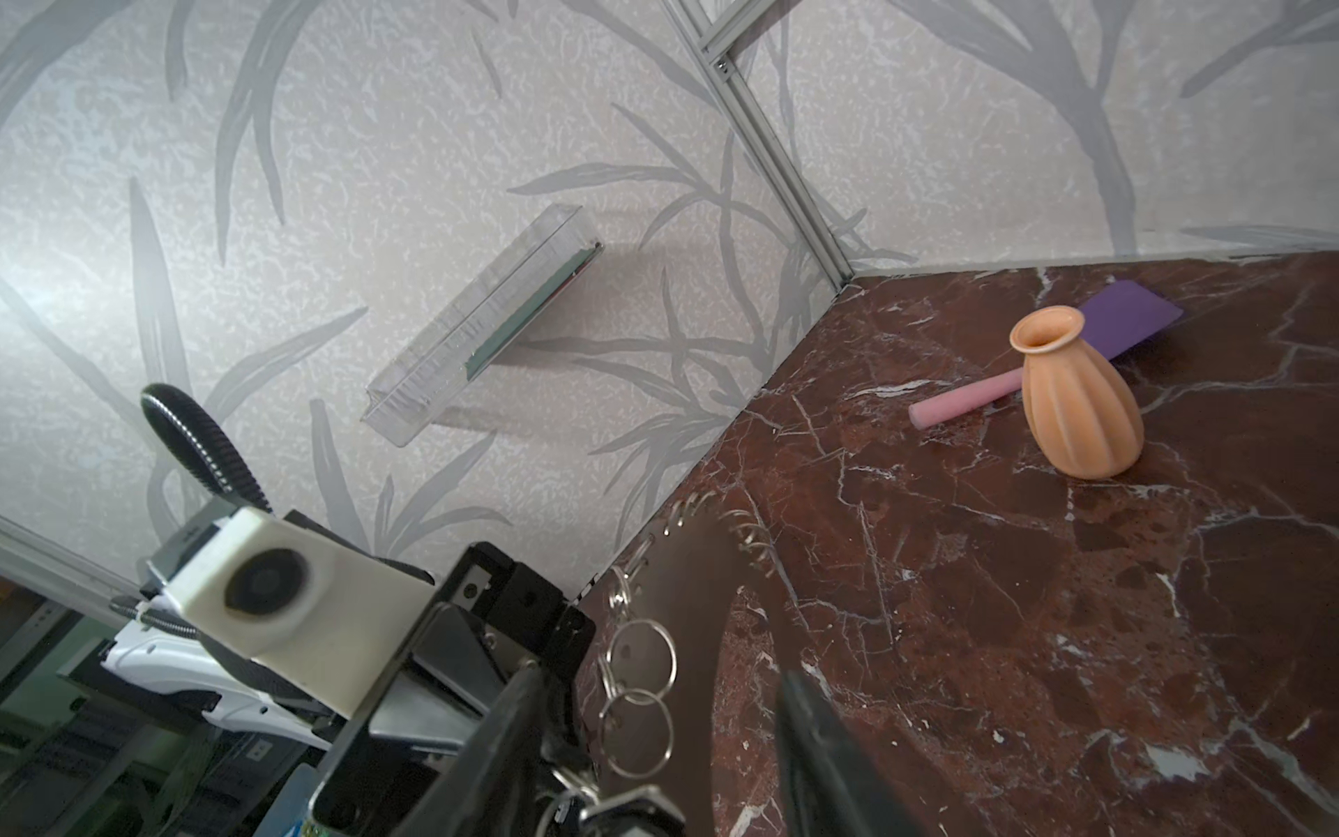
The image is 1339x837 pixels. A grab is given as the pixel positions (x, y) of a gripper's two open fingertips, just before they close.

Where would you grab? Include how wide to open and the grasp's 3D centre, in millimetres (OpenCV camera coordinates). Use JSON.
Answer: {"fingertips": [[1007, 386], [1122, 350]], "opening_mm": 61, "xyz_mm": [276, -33, 318]}

